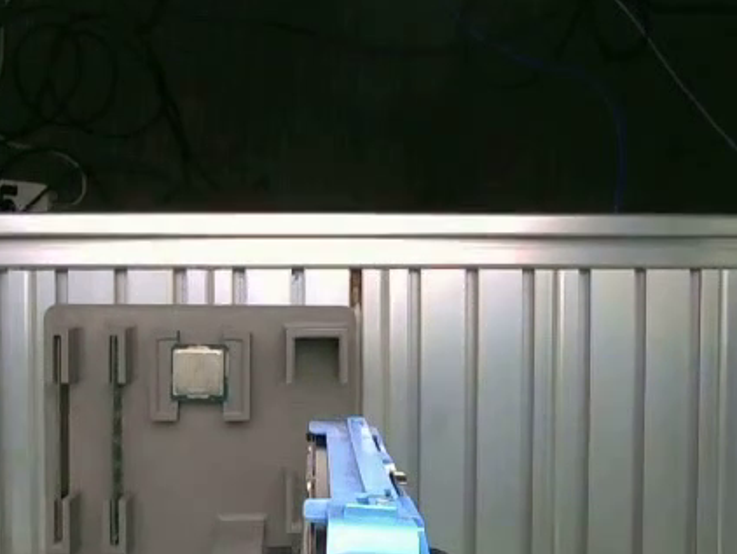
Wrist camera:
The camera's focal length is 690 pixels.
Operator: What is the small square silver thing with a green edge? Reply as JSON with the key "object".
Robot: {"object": "processor chip"}
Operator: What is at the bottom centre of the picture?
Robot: A blue robot gripper
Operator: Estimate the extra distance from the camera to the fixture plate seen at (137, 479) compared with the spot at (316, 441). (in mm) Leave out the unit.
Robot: 224
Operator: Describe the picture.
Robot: A blue gripper reaches over a grey fixture plate holding a processor chip and other slotted parts, on a ribbed silver metal surface with a dark area and cables behind it.
